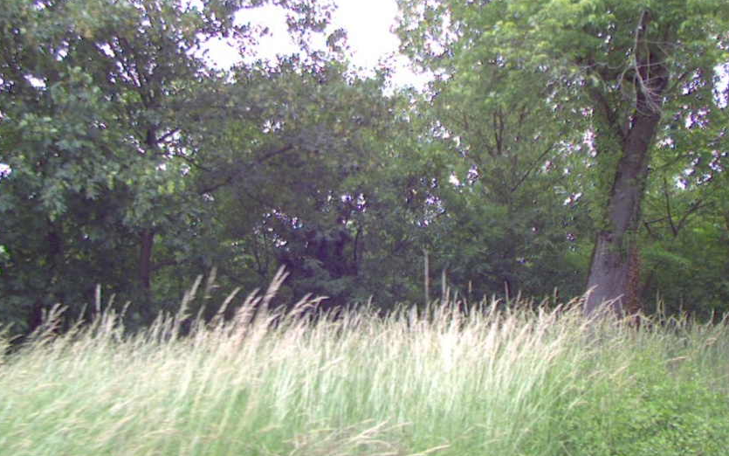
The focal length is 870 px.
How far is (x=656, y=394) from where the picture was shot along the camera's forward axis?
23.4 feet

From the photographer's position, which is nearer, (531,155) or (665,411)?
(665,411)

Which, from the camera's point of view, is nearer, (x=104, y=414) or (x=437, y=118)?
(x=104, y=414)

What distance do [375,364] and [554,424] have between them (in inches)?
61.6

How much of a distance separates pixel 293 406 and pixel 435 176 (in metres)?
18.8

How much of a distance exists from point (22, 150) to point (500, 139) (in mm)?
19407

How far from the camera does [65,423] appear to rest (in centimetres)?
543

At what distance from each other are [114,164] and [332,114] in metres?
5.18

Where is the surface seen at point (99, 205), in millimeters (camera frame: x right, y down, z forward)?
(-4196, -331, 13538)

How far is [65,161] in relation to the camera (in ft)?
40.9

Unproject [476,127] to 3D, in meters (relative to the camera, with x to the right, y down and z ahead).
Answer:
(3.36, -2.89, 26.80)

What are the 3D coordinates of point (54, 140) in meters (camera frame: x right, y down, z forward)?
(-4.47, -1.21, 12.38)

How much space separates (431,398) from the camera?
5178 millimetres

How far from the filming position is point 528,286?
86.6 ft

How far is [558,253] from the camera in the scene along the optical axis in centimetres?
2463

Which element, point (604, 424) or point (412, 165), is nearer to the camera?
point (604, 424)

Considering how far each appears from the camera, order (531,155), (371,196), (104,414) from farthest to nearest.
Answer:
1. (531,155)
2. (371,196)
3. (104,414)

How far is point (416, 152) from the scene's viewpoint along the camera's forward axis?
23.9m

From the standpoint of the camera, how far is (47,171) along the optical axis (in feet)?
41.3

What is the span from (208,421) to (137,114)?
9.55 m

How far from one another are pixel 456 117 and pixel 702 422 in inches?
786

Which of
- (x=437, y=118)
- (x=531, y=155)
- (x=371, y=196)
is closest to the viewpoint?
(x=371, y=196)

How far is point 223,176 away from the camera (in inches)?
634
